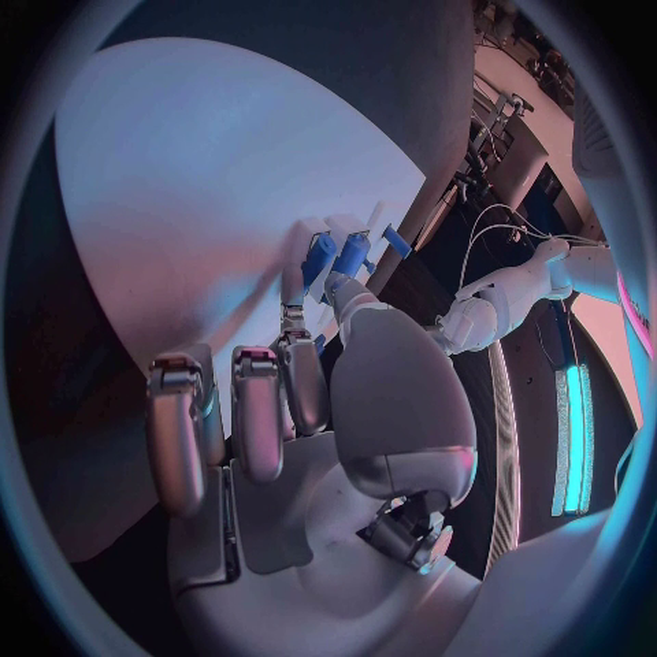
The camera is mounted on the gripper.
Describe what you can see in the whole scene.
Your grey, jointed robotic hand is reaching over a pale table towards some small blue pieces near the table's edge. Another white robot arm comes in from the right, near a glowing cyan light strip. The background is dark, with cluttered equipment and cables at the upper right.
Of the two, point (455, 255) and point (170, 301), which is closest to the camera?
Looks like point (170, 301).
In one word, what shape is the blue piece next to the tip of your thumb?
Cylindrical
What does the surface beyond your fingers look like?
It is a smooth, pale tabletop with a curved-looking edge in this wide-angle view.
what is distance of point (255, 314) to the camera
Looks like 14.0 cm.
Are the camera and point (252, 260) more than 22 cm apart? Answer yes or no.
no
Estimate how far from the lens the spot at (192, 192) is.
5.2 cm or so.
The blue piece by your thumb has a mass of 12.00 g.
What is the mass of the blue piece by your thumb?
12.00 g
